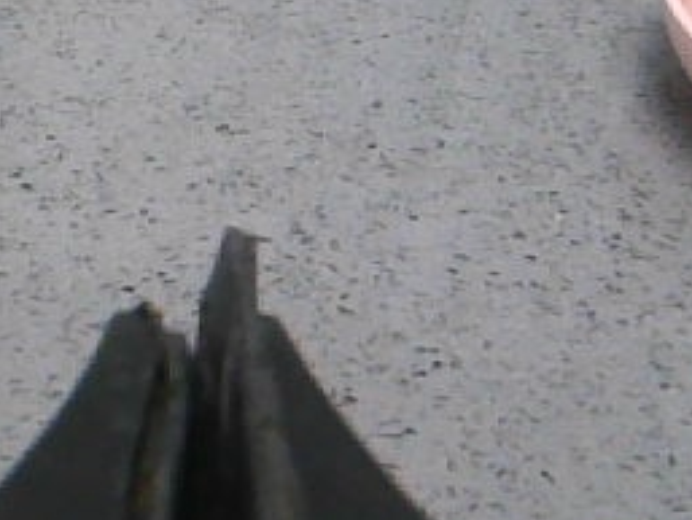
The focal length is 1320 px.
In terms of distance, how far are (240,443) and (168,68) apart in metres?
0.214

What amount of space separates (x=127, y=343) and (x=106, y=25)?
21.8 centimetres

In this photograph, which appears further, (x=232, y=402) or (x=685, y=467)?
(x=685, y=467)

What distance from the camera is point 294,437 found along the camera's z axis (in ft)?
0.317

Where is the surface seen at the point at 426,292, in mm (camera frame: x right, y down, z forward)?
(15, 6, 248)

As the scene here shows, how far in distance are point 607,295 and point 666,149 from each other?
66mm

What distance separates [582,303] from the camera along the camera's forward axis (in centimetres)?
25.4

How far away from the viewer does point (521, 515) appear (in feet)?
0.673

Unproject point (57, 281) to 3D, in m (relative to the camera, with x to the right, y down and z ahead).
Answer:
(-0.051, 0.004, 0.231)

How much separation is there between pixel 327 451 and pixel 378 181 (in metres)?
0.184

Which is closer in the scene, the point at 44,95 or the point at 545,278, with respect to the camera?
the point at 545,278

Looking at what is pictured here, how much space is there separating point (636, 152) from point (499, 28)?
63 millimetres

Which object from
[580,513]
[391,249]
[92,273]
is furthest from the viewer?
[391,249]

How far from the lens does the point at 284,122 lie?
29.2 cm

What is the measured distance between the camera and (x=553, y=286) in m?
0.256

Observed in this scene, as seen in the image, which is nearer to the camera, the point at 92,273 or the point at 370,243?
the point at 92,273

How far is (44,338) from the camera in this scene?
218mm

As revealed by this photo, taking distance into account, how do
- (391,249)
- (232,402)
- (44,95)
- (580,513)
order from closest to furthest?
(232,402)
(580,513)
(391,249)
(44,95)

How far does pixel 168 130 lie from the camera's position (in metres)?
0.280

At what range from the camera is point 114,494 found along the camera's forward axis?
0.086 meters

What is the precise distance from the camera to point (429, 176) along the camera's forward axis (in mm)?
282

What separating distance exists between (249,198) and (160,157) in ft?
0.072

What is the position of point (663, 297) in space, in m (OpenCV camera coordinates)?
(0.059, 0.007, 0.260)
